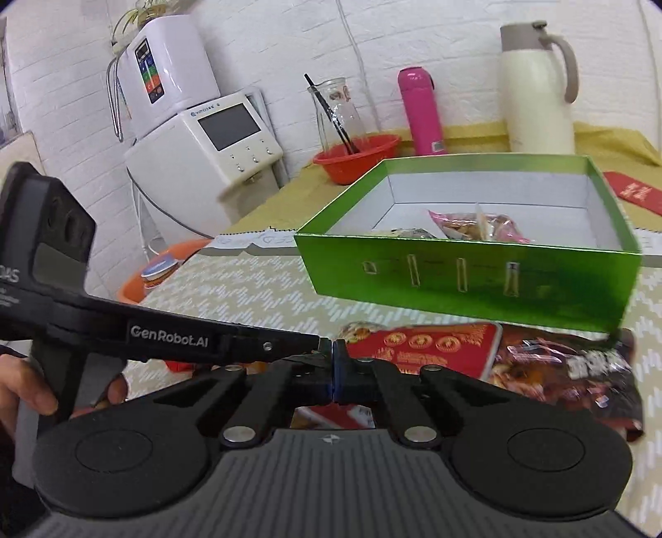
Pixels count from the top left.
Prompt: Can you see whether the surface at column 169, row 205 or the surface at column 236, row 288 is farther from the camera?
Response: the surface at column 169, row 205

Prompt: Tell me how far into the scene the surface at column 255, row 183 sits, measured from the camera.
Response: around 29.5 in

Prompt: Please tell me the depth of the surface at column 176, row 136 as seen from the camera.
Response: around 23.9 in

